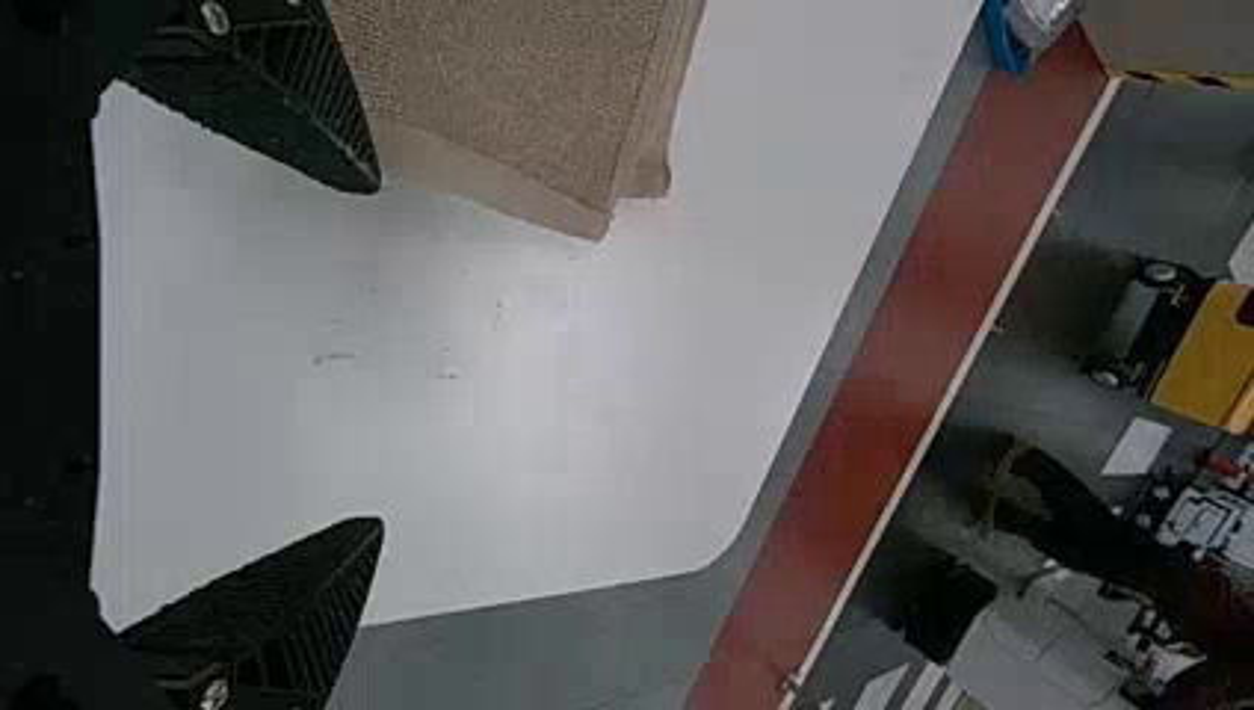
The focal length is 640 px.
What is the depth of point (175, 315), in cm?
20.8
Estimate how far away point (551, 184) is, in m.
0.257
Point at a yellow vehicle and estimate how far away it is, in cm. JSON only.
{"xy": [1178, 347], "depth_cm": 345.3}
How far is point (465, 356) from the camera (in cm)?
28.1
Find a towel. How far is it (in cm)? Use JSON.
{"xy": [519, 90], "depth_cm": 23.5}
